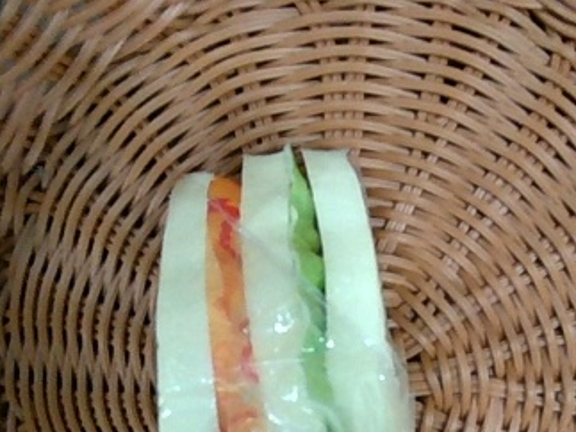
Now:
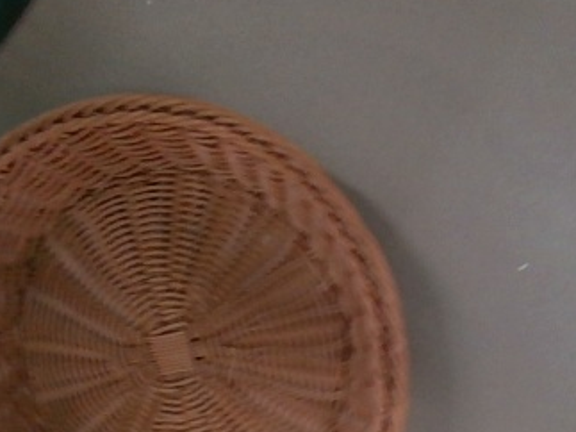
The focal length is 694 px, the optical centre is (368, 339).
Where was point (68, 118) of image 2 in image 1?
out of view
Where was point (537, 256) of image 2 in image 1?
out of view
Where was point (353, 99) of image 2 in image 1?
out of view
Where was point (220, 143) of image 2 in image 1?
out of view
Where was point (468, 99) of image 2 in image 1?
out of view
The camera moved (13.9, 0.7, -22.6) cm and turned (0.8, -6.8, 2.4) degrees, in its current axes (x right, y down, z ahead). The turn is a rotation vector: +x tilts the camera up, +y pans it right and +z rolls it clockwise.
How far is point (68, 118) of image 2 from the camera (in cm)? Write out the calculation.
Match in image 1: out of view, so can't triangulate
Depth by eye: about 36.7 cm
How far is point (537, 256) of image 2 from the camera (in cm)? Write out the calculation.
Match in image 1: out of view, so can't triangulate
Depth by eye: about 39.5 cm
